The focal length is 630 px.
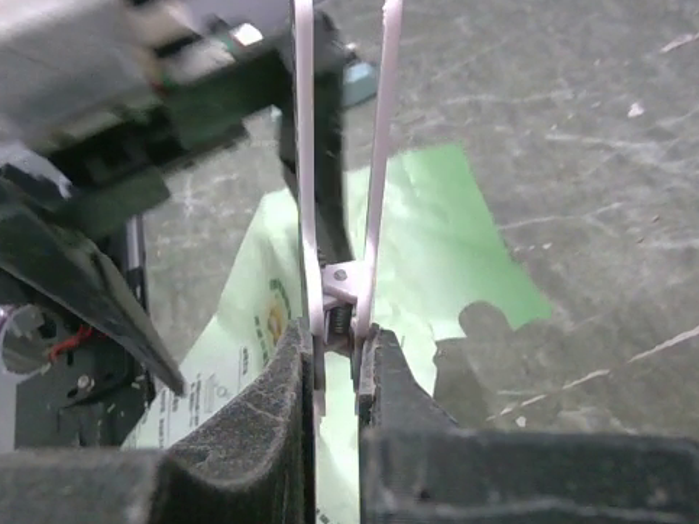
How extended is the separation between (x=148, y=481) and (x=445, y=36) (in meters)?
0.615

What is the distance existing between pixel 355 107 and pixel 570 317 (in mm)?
291

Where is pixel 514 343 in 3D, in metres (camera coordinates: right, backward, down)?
(0.111, -0.418, 0.055)

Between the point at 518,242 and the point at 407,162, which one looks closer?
the point at 518,242

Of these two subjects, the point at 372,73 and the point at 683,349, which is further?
the point at 372,73

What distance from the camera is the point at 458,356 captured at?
0.428 meters

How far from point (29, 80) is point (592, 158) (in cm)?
41.4

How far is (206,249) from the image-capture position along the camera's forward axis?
0.568 metres

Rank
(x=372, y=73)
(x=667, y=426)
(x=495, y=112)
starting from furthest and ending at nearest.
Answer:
(x=372, y=73)
(x=495, y=112)
(x=667, y=426)

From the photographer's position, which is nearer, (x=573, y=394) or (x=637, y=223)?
(x=573, y=394)

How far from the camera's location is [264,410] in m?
0.094

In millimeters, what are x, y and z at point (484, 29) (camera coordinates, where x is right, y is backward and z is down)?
(127, -582, -218)

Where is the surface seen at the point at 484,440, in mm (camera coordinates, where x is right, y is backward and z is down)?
(7, -34, 10)

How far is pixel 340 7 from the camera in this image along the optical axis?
0.681 m

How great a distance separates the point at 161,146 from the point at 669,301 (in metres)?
0.322

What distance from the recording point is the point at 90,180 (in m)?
0.236

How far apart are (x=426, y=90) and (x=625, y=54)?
17.1 centimetres

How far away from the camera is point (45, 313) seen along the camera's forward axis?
56.9 cm

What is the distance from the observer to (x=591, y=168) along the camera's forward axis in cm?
46.5

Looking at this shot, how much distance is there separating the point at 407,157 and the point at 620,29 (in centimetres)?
21.2

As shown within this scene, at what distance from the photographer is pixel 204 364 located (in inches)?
14.40

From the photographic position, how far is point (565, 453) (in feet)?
0.110

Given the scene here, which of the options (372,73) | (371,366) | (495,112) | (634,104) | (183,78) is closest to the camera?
(371,366)
